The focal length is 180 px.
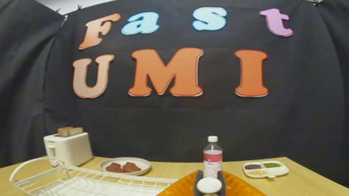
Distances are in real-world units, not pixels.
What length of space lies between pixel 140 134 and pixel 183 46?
48.8 cm

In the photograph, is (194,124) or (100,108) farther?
(100,108)

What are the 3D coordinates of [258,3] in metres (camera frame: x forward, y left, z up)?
(0.768, -0.408, 0.578)

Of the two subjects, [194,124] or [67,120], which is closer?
[194,124]

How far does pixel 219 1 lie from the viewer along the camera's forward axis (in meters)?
0.81

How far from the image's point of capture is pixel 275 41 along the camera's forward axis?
0.73m

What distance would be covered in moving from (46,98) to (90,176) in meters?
0.74

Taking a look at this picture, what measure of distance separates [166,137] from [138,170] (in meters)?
0.23

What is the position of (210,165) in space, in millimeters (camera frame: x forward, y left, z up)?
(515, -105, -234)

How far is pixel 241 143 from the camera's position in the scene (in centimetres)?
70.9

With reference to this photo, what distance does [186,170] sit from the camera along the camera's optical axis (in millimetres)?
633

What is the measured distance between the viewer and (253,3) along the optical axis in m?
0.77

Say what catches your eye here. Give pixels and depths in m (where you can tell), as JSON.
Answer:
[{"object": "white spoon", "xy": [209, 185]}, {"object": "white dish rack", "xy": [87, 188], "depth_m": 0.435}]

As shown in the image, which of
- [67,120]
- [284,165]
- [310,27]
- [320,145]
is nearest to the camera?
[284,165]

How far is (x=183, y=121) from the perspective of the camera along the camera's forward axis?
76.7 centimetres

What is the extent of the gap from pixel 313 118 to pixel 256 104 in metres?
0.29

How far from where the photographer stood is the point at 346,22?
21.45 inches

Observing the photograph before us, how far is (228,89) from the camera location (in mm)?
745
